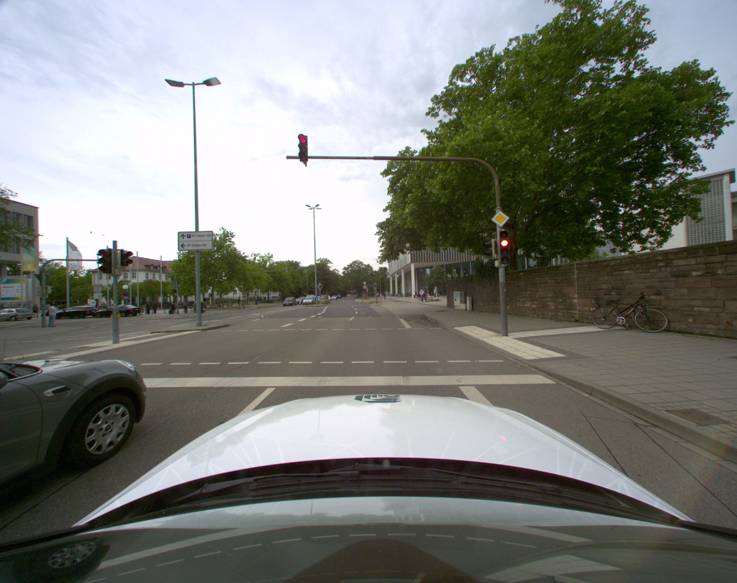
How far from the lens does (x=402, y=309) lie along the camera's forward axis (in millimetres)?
25091

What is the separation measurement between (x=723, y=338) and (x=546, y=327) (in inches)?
153

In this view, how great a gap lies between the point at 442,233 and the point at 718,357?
38.2 ft

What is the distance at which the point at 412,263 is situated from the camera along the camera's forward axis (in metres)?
63.8

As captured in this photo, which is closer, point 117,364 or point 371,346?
point 117,364

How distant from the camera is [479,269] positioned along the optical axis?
1706 cm

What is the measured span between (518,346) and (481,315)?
26.7 feet

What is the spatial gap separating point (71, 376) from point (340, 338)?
8.82 metres

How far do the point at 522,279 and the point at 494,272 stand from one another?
253 centimetres

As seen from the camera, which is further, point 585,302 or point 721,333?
point 585,302

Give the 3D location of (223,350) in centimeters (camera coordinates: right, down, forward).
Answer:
(-410, 164, 754)

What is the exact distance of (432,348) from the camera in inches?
291

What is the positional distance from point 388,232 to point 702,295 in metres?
14.5

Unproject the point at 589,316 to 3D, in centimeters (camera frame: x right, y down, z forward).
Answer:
(783, 95, 1003)

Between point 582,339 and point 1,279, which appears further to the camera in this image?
point 1,279

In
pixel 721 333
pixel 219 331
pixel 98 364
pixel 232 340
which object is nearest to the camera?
pixel 98 364

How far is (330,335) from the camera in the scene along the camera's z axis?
10.2m

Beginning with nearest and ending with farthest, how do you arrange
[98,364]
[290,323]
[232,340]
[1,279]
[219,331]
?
1. [98,364]
2. [232,340]
3. [219,331]
4. [290,323]
5. [1,279]

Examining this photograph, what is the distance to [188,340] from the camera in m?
9.52

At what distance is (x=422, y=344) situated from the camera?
8026 mm

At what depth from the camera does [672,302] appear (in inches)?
295

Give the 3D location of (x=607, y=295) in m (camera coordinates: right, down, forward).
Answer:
(7.88, 0.19, 9.31)

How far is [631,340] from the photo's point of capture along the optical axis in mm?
6903
